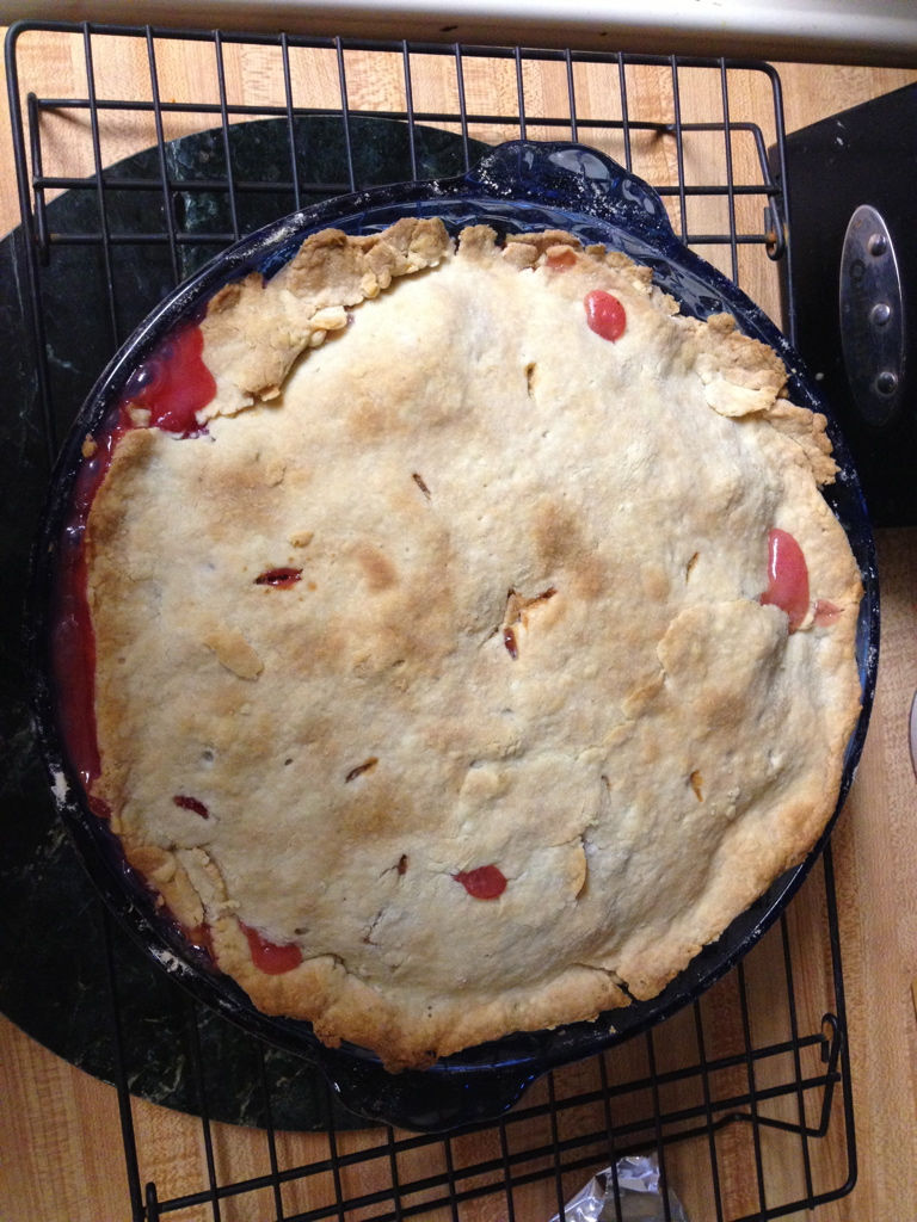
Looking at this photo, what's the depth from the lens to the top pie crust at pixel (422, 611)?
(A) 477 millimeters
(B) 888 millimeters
A
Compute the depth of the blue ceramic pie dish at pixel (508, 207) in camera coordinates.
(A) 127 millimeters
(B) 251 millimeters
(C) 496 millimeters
C
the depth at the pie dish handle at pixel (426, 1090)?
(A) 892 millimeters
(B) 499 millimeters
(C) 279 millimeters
B
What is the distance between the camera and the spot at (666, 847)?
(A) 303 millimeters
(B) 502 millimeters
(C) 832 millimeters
B
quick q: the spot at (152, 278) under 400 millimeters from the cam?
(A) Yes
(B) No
B
